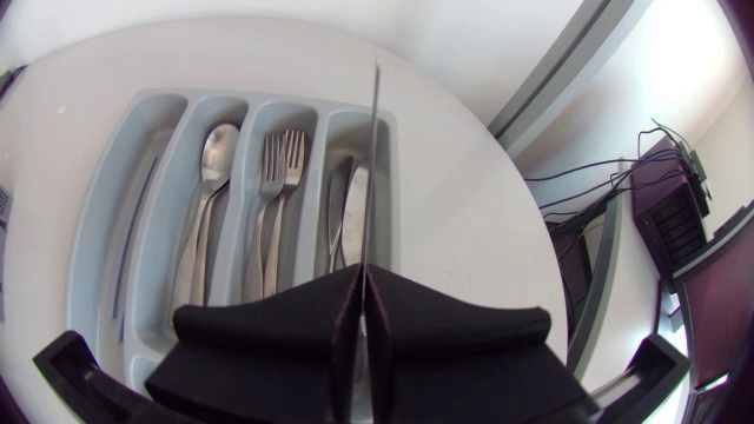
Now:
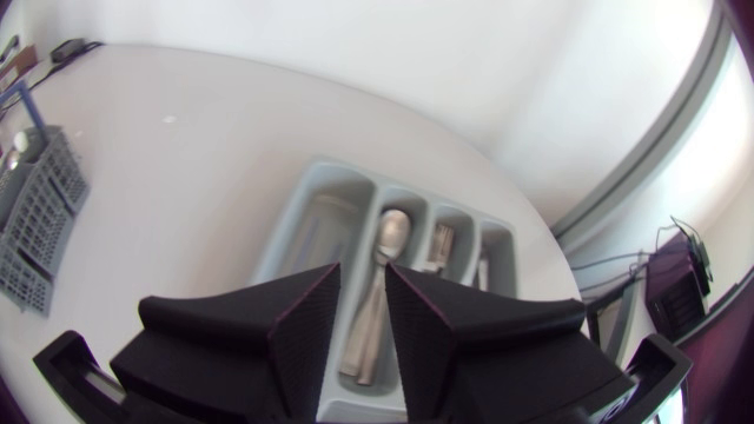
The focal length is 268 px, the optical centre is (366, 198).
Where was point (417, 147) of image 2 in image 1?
[289, 55]
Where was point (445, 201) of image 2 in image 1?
[277, 98]
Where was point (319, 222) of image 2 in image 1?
[157, 160]
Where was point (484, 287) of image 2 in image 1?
[362, 206]
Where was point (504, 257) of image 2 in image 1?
[383, 157]
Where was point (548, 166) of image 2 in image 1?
[481, 59]
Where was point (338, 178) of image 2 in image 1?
[160, 107]
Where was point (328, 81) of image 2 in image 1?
[204, 20]
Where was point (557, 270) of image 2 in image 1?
[496, 175]
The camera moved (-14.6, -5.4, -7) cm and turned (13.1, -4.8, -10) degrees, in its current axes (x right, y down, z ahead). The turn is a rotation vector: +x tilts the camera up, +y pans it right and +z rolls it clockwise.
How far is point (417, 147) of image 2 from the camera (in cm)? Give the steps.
Same point in image 1: (289, 55)
Lens distortion: too large to triangulate
Depth by eye ≈ 47.4 cm
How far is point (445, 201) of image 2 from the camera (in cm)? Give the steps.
Same point in image 1: (277, 98)
Lens distortion: too large to triangulate
Depth by eye ≈ 31.8 cm
